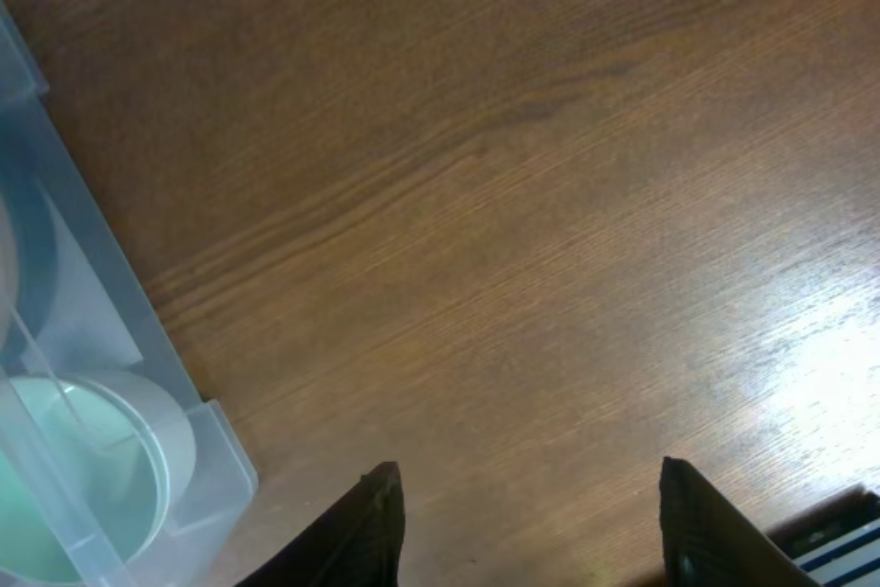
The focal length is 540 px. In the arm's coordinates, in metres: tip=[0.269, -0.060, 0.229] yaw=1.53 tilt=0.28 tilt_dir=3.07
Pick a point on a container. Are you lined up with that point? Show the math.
Container: pixel (126, 477)
Spot straight below the gripper: (518, 295)
Error right in the image ≈ -0.246 m
Error up in the image ≈ -0.113 m
Image right, in the arm's axes = (cos(yaw), sin(yaw)) = (cos(1.53), sin(1.53)) = (0.041, 0.999)
Image up, in the arm's axes = (-sin(yaw), cos(yaw)) = (-0.999, 0.041)
Move = error right × image right + error up × image up = -0.246 × (0.041, 0.999) + (-0.113) × (-0.999, 0.041) = (0.103, -0.250) m
Target = tip + move = (0.269, -0.060) + (0.103, -0.250) = (0.372, -0.310) m
Distance to move = √(0.103² + (-0.250)²) = 0.270 m
Lined up (within 0.02 m)? 0.270 ≥ 0.02, so no
